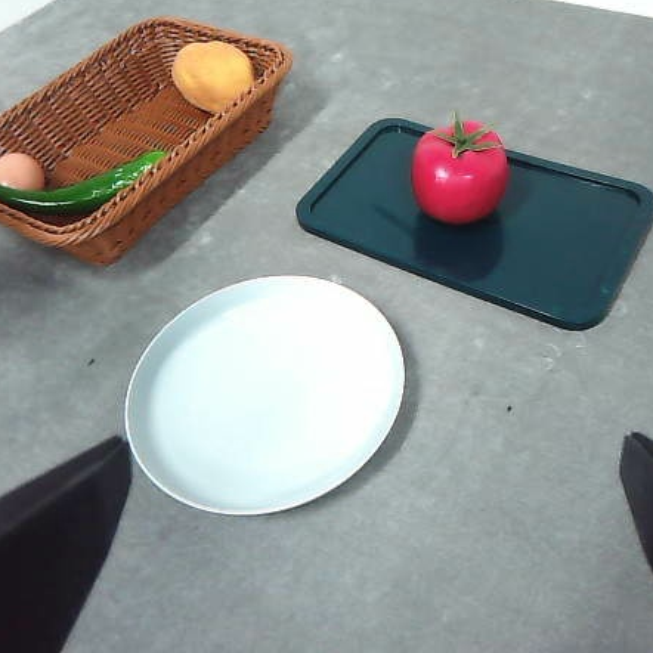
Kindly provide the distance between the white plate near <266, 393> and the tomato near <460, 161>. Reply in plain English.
Between the white plate near <266, 393> and the tomato near <460, 161>, the distance is 0.22 meters.

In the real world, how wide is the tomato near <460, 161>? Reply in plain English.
The tomato near <460, 161> has a width of 0.07 meters.

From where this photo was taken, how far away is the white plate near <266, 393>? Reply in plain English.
Looking through the camera, the white plate near <266, 393> is about 0.45 meters away.

